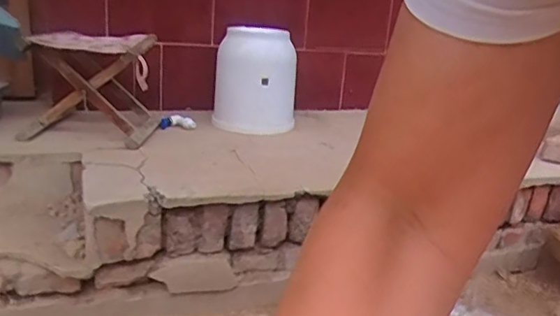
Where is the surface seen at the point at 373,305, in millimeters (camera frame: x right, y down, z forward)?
(47, 73, 265)

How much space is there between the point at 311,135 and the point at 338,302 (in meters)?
1.303

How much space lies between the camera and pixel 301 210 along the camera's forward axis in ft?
3.790

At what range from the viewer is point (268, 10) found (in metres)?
1.600

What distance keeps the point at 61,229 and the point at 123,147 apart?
0.255m

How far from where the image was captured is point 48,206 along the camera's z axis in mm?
1233

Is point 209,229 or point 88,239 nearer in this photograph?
point 88,239

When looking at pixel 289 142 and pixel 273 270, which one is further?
pixel 289 142

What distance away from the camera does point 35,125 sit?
1.353 m

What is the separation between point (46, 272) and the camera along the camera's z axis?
101.4 cm

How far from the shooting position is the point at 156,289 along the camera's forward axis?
3.588ft

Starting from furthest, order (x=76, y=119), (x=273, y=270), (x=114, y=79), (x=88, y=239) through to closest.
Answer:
(x=76, y=119) > (x=114, y=79) > (x=273, y=270) > (x=88, y=239)

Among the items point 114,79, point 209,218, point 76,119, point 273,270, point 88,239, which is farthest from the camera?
point 76,119

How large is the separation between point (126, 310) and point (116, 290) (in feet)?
0.158

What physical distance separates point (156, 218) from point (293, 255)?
32.6cm

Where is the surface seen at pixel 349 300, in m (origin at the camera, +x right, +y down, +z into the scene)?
(0.034, 0.070, 0.261)

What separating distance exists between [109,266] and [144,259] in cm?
7.0

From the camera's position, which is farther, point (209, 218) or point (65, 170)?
point (65, 170)

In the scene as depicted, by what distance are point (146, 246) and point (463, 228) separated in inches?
33.65

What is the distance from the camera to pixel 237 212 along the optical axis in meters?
1.074

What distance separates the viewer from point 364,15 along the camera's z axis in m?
1.906

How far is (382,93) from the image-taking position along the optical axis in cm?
27.8

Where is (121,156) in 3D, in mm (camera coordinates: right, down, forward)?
(-363, -4, 1216)
